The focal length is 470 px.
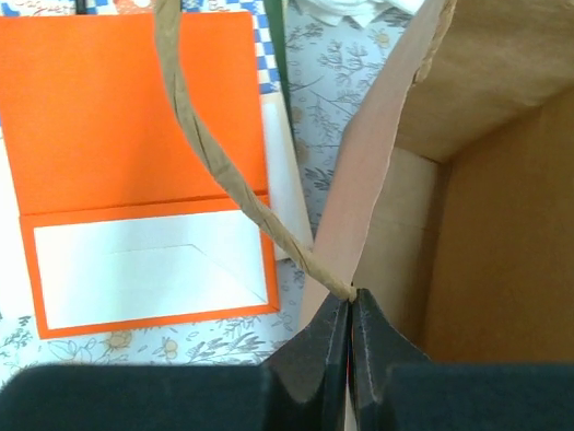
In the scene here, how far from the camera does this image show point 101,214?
429 mm

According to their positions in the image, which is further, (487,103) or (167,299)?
(167,299)

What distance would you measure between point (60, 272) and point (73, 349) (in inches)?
2.74

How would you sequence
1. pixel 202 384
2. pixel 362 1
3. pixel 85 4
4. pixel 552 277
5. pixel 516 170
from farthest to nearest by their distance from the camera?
1. pixel 362 1
2. pixel 85 4
3. pixel 516 170
4. pixel 552 277
5. pixel 202 384

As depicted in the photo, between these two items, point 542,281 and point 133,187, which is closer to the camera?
point 542,281

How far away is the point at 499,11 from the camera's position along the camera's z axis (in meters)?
0.233

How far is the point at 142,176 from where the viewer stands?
0.429 meters

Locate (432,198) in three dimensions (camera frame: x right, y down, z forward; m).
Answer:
(0.136, -0.016, 0.425)

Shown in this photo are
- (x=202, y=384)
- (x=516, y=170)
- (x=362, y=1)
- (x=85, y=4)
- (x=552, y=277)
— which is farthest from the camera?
(x=362, y=1)

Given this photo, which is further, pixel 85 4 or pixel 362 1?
pixel 362 1

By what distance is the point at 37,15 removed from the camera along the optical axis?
0.408 m

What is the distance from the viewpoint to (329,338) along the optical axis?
0.097 metres

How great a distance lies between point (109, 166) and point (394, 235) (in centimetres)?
25.4

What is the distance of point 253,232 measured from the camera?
0.433m

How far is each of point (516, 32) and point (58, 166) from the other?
36.7 centimetres

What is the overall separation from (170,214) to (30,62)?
6.30 inches

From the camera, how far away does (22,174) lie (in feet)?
1.397

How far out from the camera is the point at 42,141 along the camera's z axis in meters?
0.422

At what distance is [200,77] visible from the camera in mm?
417

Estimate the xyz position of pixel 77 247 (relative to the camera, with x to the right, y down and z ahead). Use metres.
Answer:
(-0.177, 0.028, 0.433)

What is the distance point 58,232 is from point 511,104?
0.379 meters

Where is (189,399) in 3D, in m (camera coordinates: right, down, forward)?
(-0.007, 0.013, 0.033)

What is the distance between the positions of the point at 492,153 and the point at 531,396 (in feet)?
1.169
